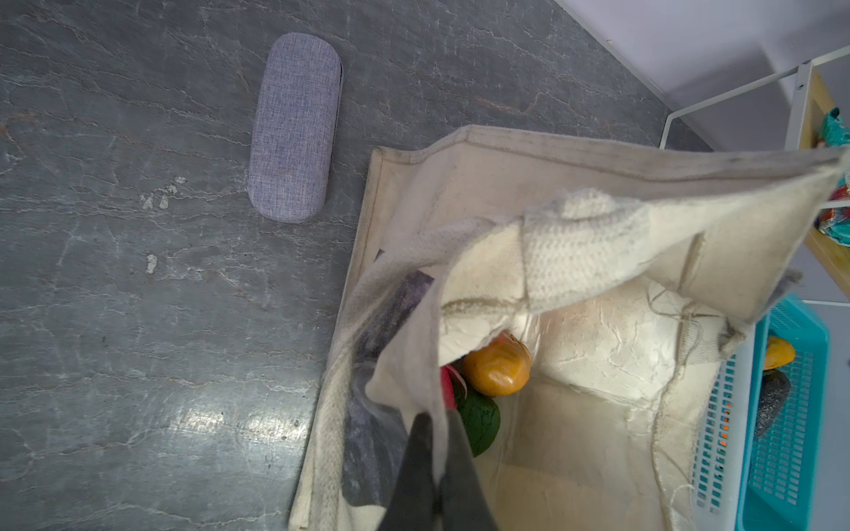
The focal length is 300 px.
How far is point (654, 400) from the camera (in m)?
0.264
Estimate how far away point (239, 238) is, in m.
0.268
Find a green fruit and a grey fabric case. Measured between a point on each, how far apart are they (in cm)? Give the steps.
Green fruit: pixel (476, 408), depth ≈ 26.4 cm
Grey fabric case: pixel (302, 78), depth ≈ 26.1 cm
Difference in the image plane ≈ 31.1 cm
Depth difference = 26.4 − 26.1 = 0.3 cm
Total distance = √(difference in the image plane² + depth difference²) = √(31.1² + 0.3²) = 31.1 cm
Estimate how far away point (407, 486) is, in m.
0.066
